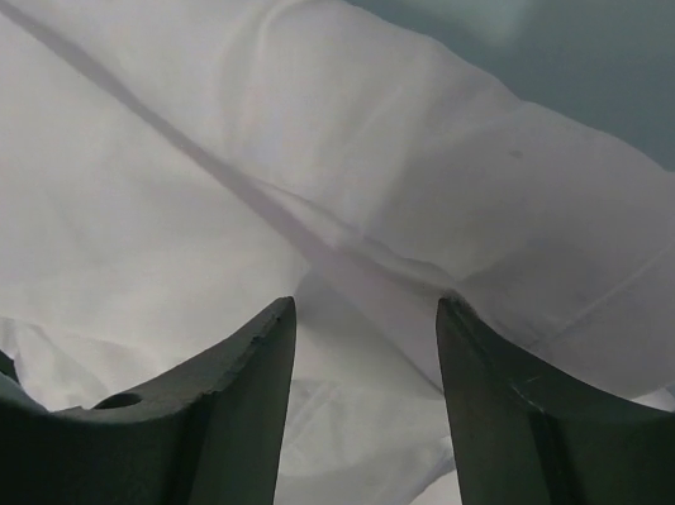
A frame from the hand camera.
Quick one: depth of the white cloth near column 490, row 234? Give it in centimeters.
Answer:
Looks like 14 cm.
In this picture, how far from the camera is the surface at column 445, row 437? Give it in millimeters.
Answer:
The camera is 193 mm from the surface at column 445, row 437.
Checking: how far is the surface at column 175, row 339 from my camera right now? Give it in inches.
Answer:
I'd estimate 9 in.
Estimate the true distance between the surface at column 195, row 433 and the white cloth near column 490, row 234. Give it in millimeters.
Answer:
Close to 100 mm.
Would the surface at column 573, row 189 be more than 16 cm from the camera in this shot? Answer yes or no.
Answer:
No.
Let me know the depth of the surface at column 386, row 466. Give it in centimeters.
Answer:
22 cm.
